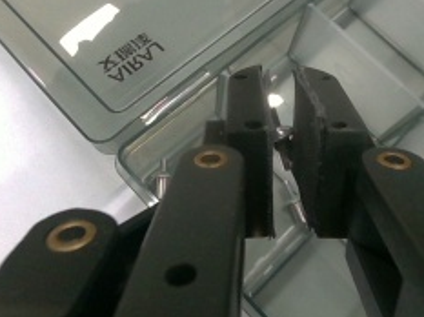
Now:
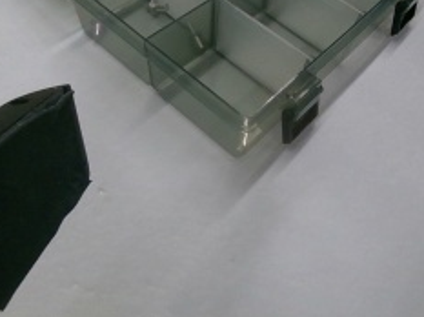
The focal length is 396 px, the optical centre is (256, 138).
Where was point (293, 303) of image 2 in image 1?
out of view
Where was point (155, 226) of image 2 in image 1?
out of view
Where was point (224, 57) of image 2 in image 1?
hidden
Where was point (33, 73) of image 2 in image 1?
hidden
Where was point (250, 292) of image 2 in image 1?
out of view
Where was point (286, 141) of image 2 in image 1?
out of view
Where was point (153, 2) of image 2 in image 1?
hidden
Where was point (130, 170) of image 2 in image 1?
out of view
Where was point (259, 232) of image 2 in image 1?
out of view
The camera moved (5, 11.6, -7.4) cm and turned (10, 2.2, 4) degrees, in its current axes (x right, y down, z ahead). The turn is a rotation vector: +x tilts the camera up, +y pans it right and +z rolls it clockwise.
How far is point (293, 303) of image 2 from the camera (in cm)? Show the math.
In image 1: out of view, so can't triangulate
Depth ≈ 17.2 cm
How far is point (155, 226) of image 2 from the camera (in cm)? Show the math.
In image 1: out of view, so can't triangulate
Depth ≈ 18.2 cm
